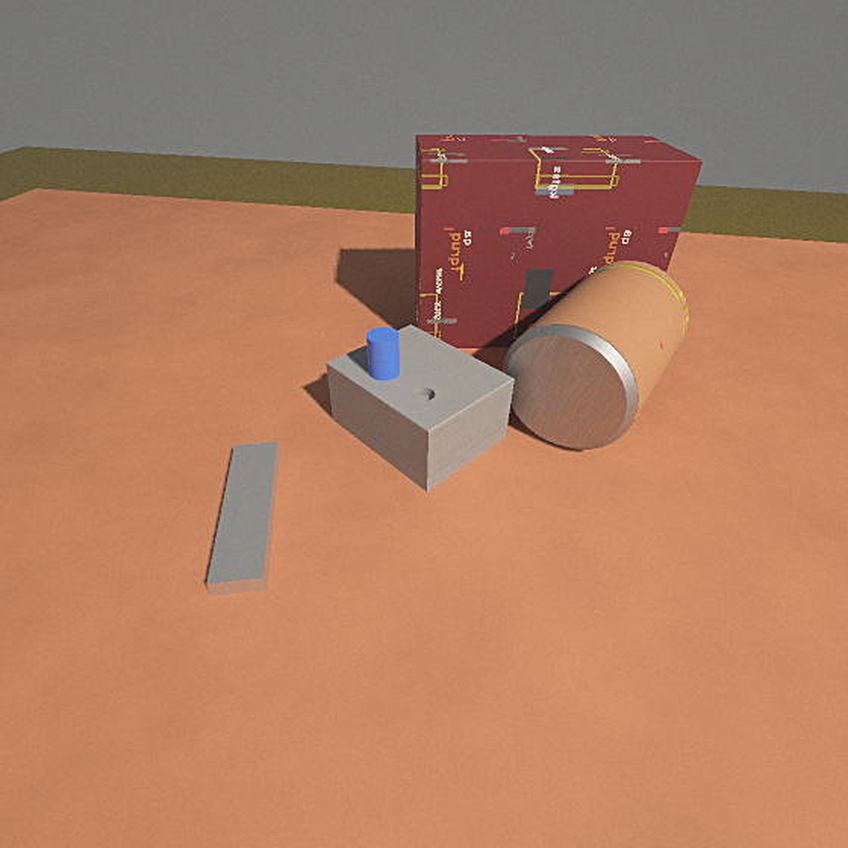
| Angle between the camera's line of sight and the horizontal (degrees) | 39 |
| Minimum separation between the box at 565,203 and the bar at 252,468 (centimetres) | 13 |
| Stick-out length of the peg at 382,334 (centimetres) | 2 |
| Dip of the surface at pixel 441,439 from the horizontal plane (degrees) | 90 |
